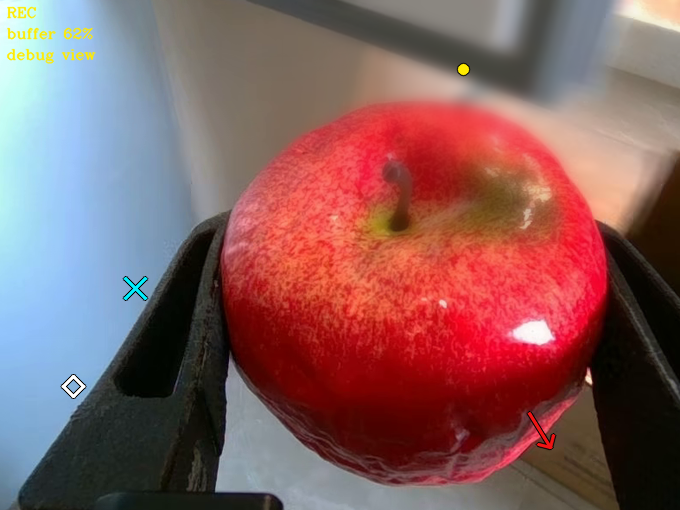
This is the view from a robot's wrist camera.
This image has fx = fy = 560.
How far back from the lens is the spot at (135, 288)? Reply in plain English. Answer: Around 93.8 centimetres.
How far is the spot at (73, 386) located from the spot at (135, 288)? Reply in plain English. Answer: The distance is about 19.0 centimetres.
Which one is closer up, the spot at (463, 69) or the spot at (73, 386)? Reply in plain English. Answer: That would be the spot at (463, 69).
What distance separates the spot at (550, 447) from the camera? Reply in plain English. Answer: It's roughly 92.5 centimetres from the lens.
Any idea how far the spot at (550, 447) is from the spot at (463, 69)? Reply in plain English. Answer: About 73.4 centimetres, straight-line.
